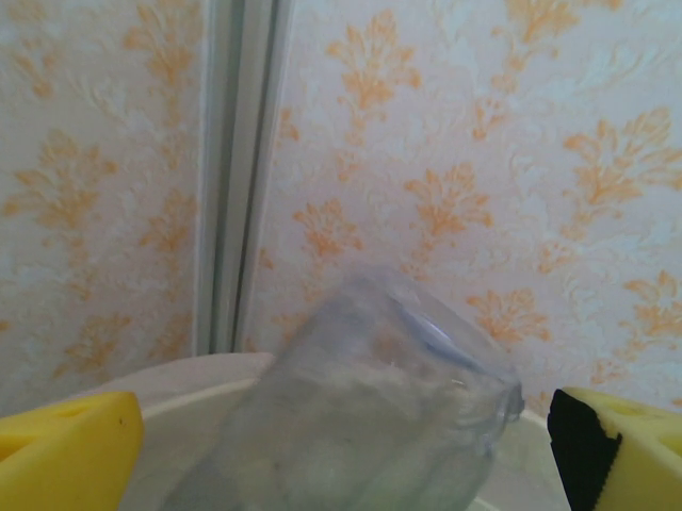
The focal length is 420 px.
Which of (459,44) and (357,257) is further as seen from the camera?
(357,257)

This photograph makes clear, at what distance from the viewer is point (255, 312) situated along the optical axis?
40.4 centimetres

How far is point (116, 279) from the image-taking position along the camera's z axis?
10.44 inches

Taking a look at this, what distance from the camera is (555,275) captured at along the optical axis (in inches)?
10.25

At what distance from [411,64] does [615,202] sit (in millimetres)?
135

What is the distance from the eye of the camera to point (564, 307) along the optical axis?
268 millimetres

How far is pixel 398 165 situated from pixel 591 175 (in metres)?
0.109

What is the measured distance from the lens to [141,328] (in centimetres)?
31.7

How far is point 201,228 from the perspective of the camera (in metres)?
0.320

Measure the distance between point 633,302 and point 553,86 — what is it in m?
0.137

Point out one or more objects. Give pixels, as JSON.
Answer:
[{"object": "clear bottle", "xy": [362, 405]}]

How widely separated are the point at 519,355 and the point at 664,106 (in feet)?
0.583

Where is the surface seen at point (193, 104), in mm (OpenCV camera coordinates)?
(-87, -93, 254)

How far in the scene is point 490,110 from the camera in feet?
0.750

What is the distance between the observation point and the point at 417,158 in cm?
26.0

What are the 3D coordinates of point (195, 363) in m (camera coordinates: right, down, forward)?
(-0.041, 0.032, 0.123)

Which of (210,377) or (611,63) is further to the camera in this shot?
(611,63)

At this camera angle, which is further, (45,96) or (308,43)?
(308,43)
